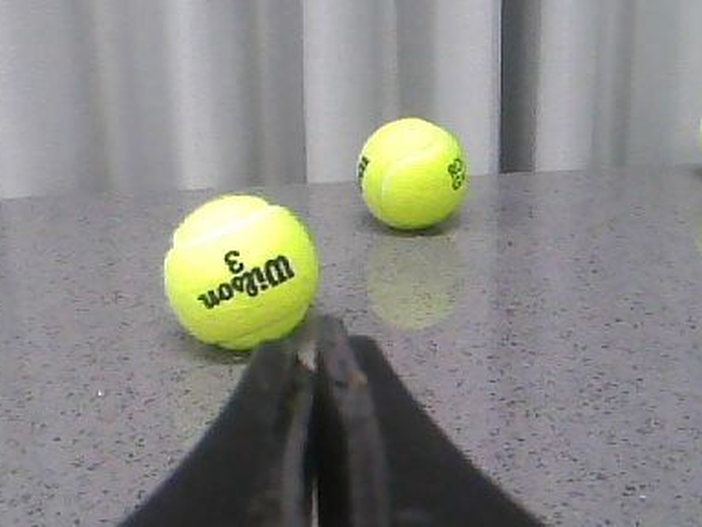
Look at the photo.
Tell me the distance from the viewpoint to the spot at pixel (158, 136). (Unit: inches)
Around 26.5 inches.

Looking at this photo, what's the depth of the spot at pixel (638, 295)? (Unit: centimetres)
Roughly 45.4 centimetres from the viewpoint.

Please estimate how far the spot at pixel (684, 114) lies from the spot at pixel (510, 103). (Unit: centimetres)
It comes to 13.5 centimetres.

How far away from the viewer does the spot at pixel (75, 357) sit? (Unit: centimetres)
Maybe 40.4 centimetres.

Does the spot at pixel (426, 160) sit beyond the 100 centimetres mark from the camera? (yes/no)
no

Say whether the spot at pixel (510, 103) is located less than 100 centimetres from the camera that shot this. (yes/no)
yes

